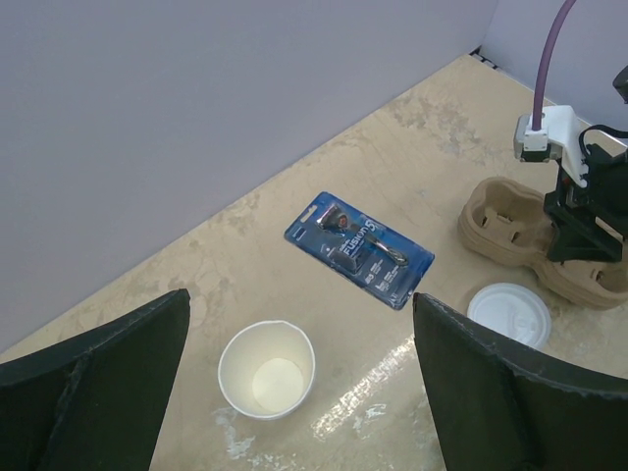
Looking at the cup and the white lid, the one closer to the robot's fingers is the cup.
